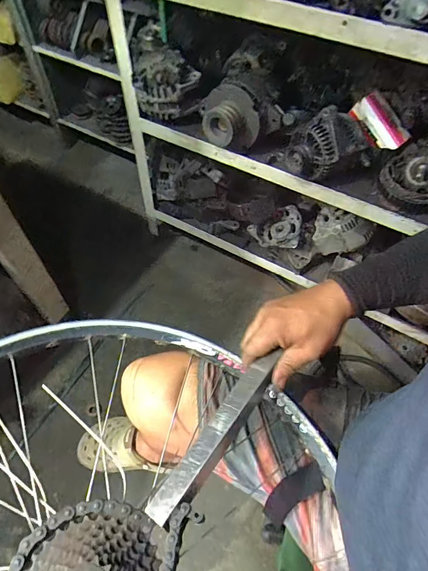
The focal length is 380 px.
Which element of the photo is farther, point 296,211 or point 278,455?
point 296,211

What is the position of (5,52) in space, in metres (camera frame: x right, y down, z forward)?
(-0.871, -0.972, 1.570)

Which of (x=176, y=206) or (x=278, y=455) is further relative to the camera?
(x=176, y=206)

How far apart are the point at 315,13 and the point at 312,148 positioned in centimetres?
23.6

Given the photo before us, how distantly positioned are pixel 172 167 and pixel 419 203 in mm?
682

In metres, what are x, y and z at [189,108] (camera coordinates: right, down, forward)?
(-0.062, -0.448, 0.956)

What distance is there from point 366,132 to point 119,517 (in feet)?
2.727

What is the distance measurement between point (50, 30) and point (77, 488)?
4.750 ft

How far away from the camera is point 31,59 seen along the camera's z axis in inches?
55.85

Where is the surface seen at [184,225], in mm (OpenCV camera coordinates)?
(-97, -194, 1222)

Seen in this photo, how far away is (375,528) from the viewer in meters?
0.330

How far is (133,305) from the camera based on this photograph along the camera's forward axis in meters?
1.133

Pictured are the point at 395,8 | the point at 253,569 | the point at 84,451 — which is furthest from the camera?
the point at 84,451

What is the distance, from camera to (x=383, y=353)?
107.3cm

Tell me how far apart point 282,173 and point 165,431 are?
24.69 inches

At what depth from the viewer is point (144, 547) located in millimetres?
341

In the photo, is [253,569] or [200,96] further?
[200,96]

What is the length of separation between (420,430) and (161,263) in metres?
1.029

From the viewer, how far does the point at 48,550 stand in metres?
0.323

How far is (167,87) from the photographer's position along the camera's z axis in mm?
889

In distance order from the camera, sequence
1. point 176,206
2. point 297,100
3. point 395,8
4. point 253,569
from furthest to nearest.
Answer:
point 176,206, point 297,100, point 253,569, point 395,8

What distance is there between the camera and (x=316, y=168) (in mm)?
793

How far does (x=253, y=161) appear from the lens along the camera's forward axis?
0.905m
